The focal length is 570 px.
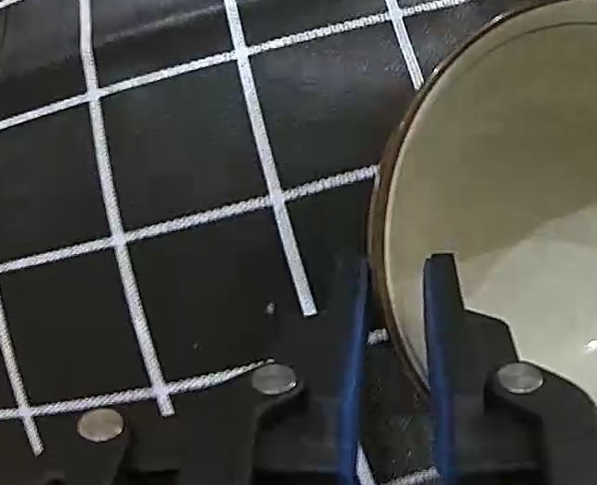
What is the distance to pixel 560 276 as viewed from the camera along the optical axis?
14.3 cm

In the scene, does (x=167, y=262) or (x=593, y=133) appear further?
(x=167, y=262)

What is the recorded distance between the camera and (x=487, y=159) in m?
0.136

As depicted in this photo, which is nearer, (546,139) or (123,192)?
(546,139)

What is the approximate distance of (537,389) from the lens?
0.076 metres

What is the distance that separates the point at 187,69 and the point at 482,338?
124 mm

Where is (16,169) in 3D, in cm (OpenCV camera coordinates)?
(-9.5, -1.9, 17.1)

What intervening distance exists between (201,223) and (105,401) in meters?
0.065

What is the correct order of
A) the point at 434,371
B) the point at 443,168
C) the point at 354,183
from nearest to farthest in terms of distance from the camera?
the point at 434,371, the point at 443,168, the point at 354,183

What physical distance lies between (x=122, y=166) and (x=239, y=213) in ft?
0.132

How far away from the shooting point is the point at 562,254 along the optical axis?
144mm

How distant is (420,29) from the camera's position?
0.166m

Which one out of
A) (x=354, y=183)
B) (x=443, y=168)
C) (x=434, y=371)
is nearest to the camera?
(x=434, y=371)

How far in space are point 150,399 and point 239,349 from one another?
33 millimetres

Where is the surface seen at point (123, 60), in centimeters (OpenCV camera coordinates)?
(-5.8, -5.6, 17.1)

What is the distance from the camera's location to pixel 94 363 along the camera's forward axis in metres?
0.166

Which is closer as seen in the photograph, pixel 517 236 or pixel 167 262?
pixel 517 236

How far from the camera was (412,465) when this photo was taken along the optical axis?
160mm

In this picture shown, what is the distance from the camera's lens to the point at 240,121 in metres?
0.167

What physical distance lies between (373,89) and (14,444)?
16.9 centimetres

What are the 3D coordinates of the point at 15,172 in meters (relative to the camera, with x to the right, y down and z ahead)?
(-0.095, -0.018, 0.171)

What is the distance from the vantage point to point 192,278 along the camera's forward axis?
166 millimetres

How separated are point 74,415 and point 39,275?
0.045 m
